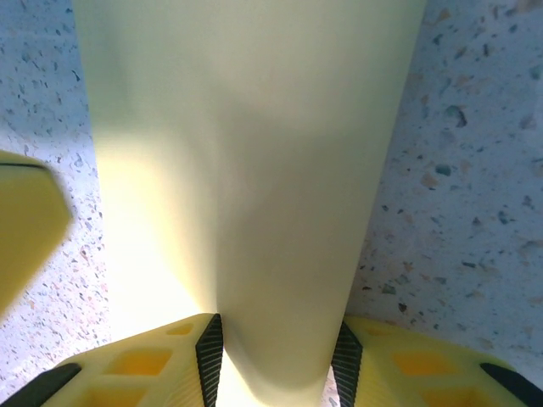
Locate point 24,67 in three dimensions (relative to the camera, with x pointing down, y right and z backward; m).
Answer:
(-0.045, -0.079, -0.105)

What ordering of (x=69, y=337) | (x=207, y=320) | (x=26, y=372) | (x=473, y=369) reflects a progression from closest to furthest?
1. (x=473, y=369)
2. (x=207, y=320)
3. (x=69, y=337)
4. (x=26, y=372)

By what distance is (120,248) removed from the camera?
0.382ft

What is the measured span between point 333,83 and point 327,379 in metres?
0.083

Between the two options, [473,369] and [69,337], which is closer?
[473,369]

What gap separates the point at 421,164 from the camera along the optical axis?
68 mm

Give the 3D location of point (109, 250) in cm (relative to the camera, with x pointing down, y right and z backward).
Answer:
(1.6, -6.0, -12.1)

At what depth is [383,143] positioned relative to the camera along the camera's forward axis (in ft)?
0.224

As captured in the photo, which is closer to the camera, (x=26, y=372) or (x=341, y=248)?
(x=341, y=248)

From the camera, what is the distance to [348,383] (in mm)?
80

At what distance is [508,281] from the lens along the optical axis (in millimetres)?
69

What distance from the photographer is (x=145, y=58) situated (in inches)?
3.26

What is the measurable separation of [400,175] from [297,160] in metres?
0.022

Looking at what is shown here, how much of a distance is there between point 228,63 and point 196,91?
0.037 feet

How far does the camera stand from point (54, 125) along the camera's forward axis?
109 millimetres

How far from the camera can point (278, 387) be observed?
0.310ft

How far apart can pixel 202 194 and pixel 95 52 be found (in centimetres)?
4.9

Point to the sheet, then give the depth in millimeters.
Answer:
(254, 153), 79 millimeters
